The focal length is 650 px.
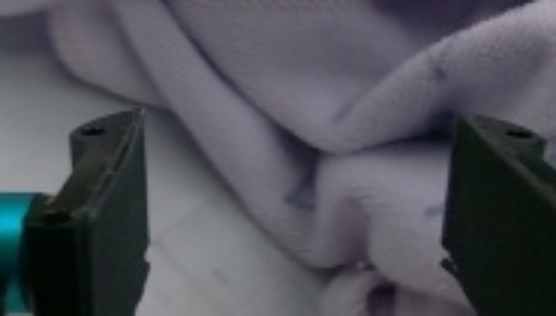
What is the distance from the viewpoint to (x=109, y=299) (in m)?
0.077

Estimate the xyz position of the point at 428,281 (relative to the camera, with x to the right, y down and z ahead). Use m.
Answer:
(0.027, 0.022, 0.121)

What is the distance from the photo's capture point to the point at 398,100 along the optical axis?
0.147m

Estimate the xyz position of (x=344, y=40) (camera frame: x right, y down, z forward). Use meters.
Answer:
(0.016, -0.029, 0.163)

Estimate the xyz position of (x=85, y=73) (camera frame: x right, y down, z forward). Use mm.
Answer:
(-52, -23, 171)

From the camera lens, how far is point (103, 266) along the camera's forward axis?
0.074 m

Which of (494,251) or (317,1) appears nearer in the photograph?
(494,251)

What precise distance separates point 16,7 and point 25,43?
0.067 feet

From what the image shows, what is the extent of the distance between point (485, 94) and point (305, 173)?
50 millimetres

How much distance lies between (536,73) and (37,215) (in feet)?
0.316

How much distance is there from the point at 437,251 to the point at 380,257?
18 millimetres

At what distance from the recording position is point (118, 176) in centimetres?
8.2

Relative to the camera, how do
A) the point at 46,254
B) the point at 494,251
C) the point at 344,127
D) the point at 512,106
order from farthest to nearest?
the point at 344,127
the point at 512,106
the point at 494,251
the point at 46,254

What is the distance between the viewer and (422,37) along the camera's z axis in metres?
0.169

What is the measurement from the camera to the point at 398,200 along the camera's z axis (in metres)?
0.134

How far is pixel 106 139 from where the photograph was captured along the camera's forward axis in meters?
0.090

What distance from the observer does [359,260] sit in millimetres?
155

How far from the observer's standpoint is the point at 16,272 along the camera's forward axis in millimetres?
73

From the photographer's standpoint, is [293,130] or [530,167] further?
[293,130]

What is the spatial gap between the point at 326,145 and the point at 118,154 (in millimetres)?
82

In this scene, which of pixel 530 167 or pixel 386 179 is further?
pixel 386 179

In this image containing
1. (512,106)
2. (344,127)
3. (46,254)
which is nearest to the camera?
(46,254)
